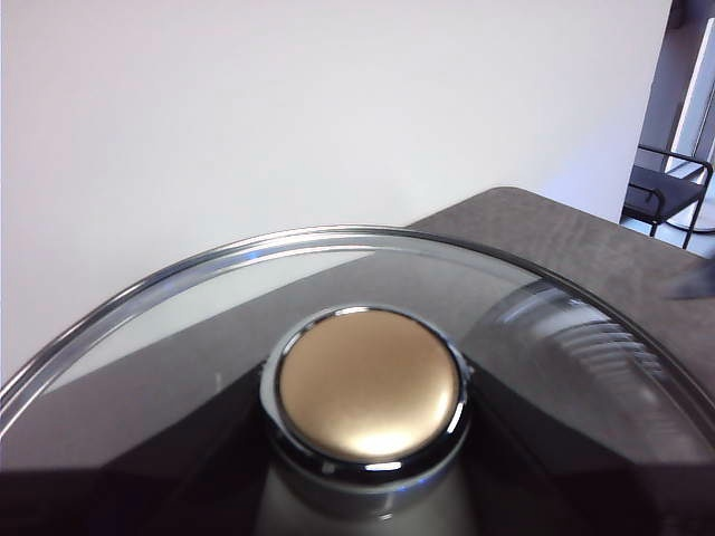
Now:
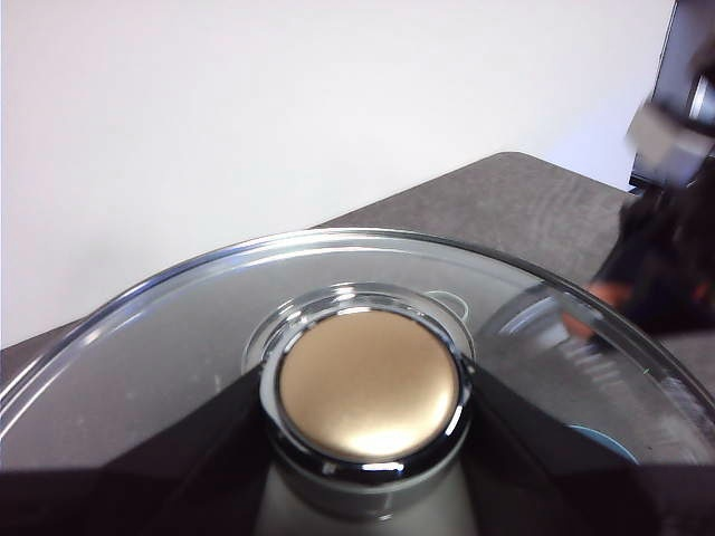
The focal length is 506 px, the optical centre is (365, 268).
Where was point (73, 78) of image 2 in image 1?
[23, 122]
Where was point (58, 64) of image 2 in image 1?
[6, 106]
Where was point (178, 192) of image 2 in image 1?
[147, 243]
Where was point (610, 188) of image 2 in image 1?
[613, 224]
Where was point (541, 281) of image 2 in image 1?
moved
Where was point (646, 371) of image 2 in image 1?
moved
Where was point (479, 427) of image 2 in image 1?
on the gripper
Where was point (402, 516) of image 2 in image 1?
moved
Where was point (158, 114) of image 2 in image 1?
[124, 158]
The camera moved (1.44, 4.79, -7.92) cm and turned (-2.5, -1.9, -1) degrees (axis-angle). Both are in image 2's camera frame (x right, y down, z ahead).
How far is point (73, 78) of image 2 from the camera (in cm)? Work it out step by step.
Same point in image 1: (23, 122)
Lens distortion: small
Without the rotation = (23, 122) rotated by (2.5, 1.9, 1) degrees = (45, 95)
Parallax in x = 45 - 73 = -28 px
Pixels from centre = 45 - 365 = -320 px
Depth = (focal length * move right - pixels from centre * move ahead) / parallax = (506 * 1.44 - (-320) * (-7.92)) / (-28) = (728.64 - 2534.4) / (-28) = -1805.76 / (-28) = 64.5 cm
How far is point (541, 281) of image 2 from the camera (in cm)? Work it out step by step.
Same point in image 1: it moved, so can't triangulate
Depth ~ 17.7 cm
